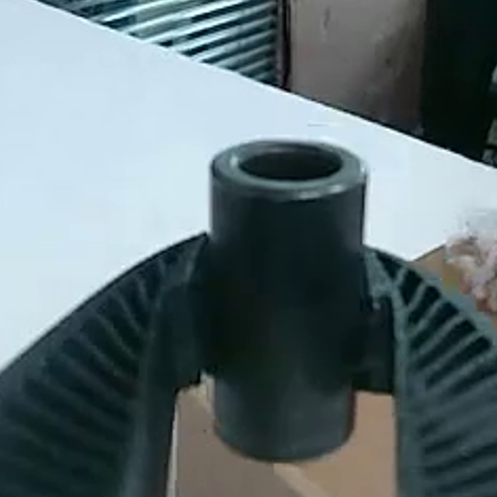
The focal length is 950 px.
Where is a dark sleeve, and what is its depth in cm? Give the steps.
Pixel: (289, 239)
Endpoints: (209, 301), (367, 298)
Size in pixels = sqrt((367 - 209)^2 + (301 - 298)^2) = 158 px
Physical size ≈ 1.9 cm
Distance from the camera = focal length * physical size / size in pixels = 950 * 1.9 / 158 = 11.4 cm
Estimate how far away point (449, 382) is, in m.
0.10
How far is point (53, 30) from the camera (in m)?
0.54
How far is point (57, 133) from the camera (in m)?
0.43
